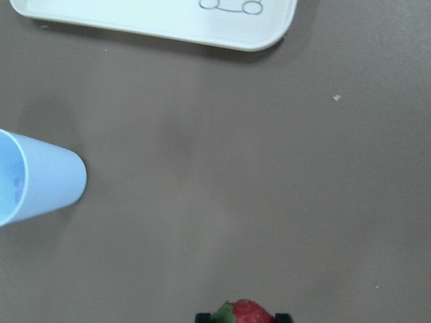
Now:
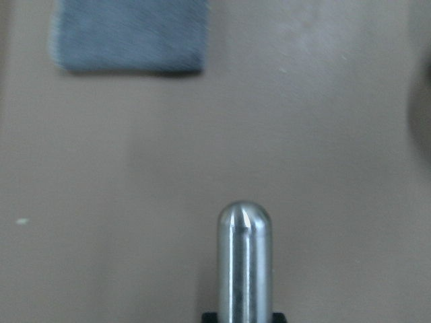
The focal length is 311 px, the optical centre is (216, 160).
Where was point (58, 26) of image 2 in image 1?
out of view
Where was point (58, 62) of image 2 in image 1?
out of view
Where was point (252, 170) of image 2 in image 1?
out of view
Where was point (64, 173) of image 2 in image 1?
[391, 54]
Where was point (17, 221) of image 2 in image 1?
[331, 99]
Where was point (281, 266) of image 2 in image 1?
out of view
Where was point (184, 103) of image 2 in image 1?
out of view
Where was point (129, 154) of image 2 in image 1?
out of view
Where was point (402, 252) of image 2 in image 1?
out of view
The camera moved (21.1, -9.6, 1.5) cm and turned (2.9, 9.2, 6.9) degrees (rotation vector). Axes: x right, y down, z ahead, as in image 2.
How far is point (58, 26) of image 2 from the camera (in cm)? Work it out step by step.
In image 1: out of view, so can't triangulate
Estimated depth: about 24.8 cm
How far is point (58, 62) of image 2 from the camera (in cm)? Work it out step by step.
In image 1: out of view, so can't triangulate
Estimated depth: about 25.0 cm
